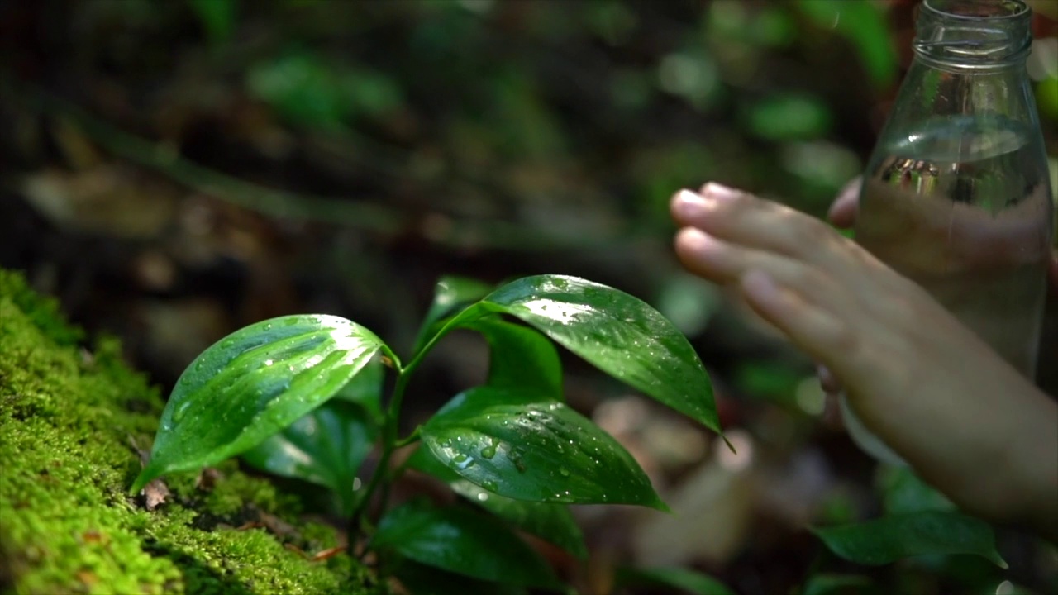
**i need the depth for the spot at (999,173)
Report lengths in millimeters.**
595 millimeters.

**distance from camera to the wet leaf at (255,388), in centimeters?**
47.2 centimeters.

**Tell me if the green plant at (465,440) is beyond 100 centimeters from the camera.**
No.

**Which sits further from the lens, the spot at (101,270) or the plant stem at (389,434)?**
The spot at (101,270).

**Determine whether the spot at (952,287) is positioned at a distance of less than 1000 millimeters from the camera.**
Yes.

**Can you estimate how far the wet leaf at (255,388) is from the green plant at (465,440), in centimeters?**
8.1 centimeters.

